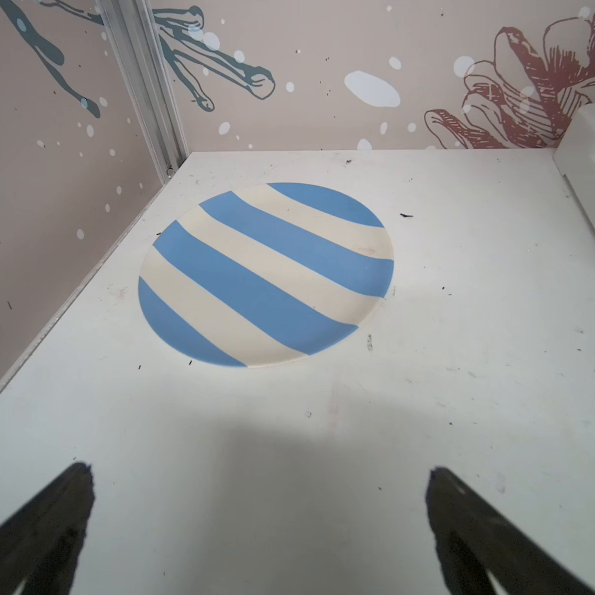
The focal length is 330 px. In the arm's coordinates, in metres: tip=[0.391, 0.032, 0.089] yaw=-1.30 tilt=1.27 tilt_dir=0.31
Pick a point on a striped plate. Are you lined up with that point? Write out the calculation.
Striped plate: pixel (266, 273)
Spot straight below the gripper: (284, 544)
Offset right in the image ≈ -0.005 m
Offset up in the image ≈ 0.164 m
Image right, in the arm's axes = (cos(yaw), sin(yaw)) = (cos(-1.30), sin(-1.30)) = (0.267, -0.964)
Image up, in the arm's axes = (-sin(yaw), cos(yaw)) = (0.964, 0.267)
Move = offset right · image right + offset up · image up = -0.005 · (0.267, -0.964) + 0.164 · (0.964, 0.267) = (0.157, 0.049) m
Target = tip + move = (0.391, 0.032) + (0.157, 0.049) = (0.548, 0.081) m
Length of the move = √(0.157² + 0.049²) = 0.164 m
Lined up (within 0.02 m)? 0.164 ≥ 0.02, so no
